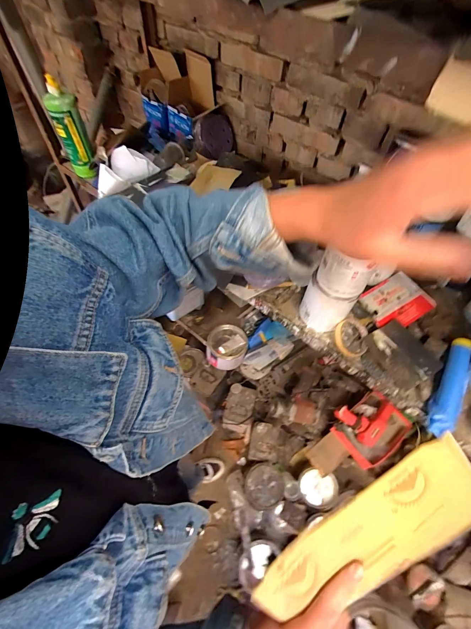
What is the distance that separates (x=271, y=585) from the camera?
261mm

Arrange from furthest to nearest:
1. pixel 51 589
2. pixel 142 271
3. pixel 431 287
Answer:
pixel 431 287
pixel 142 271
pixel 51 589

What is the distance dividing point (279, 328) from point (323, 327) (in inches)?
18.57

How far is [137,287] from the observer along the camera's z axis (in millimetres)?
314

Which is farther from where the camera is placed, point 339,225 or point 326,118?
point 326,118

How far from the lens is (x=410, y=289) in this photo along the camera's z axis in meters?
0.716

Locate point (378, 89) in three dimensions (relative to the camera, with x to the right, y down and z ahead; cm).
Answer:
(35.5, -55.8, 69.6)

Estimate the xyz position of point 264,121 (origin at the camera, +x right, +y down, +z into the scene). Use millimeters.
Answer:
(100, -658, 954)

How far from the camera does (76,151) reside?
0.877 metres

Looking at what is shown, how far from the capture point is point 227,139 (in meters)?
1.061

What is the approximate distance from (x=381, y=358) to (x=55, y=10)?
168.2 cm

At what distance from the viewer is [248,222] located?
279 millimetres

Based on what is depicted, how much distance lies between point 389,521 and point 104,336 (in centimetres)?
31.9

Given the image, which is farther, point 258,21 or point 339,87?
point 339,87

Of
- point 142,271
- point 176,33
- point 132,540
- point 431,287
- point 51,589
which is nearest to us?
point 51,589

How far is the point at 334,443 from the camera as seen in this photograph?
923 mm

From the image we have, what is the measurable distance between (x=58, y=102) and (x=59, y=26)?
2.266 ft

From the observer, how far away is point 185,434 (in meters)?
0.425

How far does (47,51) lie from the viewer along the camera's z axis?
127.8cm

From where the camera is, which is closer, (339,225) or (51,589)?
(51,589)

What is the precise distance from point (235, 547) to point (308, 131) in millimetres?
1605

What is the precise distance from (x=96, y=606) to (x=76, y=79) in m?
1.779

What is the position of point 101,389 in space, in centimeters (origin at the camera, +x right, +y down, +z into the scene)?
(-11.4, 6.4, 23.8)
